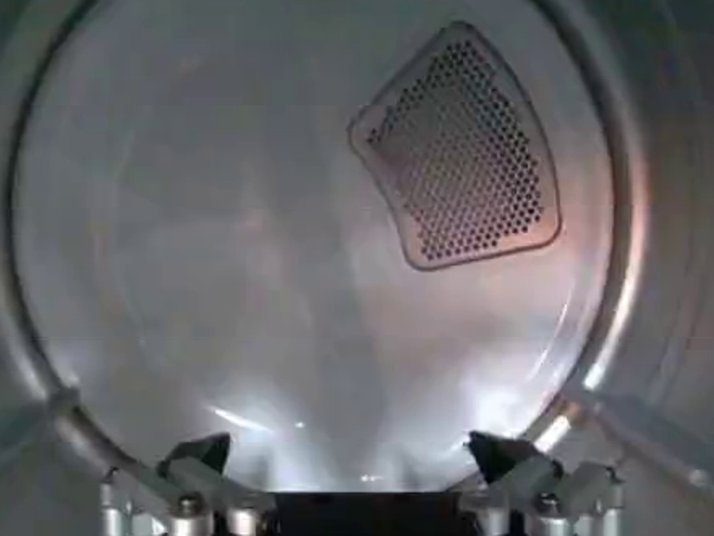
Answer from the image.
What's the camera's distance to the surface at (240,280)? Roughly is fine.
55 centimeters
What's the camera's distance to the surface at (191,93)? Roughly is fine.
50 centimeters
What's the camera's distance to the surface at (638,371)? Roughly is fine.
49 centimeters
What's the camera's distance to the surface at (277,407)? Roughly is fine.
57 centimeters
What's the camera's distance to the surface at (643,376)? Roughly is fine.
49 centimeters
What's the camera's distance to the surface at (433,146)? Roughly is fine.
53 centimeters
